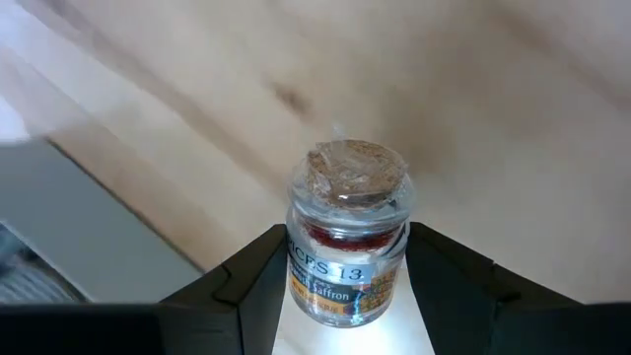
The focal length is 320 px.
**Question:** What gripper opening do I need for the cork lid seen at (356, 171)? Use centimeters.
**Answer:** Probably around 2.8 cm.

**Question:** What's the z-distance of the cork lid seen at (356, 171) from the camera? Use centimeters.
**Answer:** About 9.4 cm from the camera.

